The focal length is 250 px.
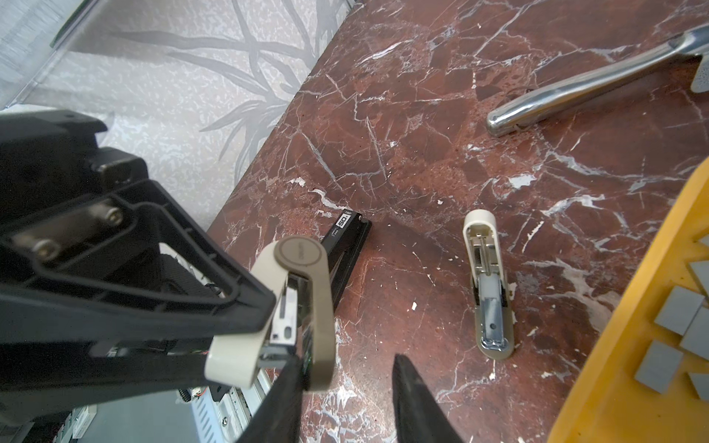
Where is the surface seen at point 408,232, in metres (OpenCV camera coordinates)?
(0.075, 0.011, 0.294)

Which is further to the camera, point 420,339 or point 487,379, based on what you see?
point 420,339

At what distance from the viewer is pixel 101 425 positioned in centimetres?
51.4

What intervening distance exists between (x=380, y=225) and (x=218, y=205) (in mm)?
516

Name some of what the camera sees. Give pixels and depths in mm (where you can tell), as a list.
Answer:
- tan stapler (303, 268): 115 mm
- yellow tray (613, 364)
- staples (674, 311)

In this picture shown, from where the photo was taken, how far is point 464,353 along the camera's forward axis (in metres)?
0.217

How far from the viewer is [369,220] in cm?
32.9

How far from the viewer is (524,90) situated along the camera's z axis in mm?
283

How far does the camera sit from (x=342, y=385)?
26.6 centimetres

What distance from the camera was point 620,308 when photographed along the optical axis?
130 mm

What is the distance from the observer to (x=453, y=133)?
31.4 cm

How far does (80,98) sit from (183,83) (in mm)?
171

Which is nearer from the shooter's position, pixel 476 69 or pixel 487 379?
pixel 487 379

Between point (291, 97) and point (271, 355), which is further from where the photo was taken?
point (291, 97)

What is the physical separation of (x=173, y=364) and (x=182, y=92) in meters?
0.620

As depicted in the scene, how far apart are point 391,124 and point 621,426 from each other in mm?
360

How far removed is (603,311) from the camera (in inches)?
7.08

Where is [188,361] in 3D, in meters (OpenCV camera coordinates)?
(-0.058, 0.048, 0.092)
